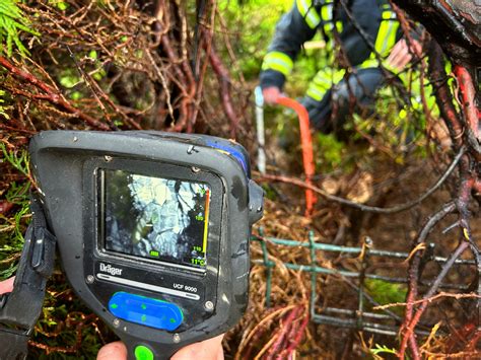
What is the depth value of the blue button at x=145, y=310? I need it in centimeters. Roughly 54.4 centimetres from the viewpoint.
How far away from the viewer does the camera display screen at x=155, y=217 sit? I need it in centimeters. Roughly 54.0 centimetres from the viewpoint.
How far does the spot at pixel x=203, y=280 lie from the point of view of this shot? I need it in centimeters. Estimated at 53.2 centimetres.
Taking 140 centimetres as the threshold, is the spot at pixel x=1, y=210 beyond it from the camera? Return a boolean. false
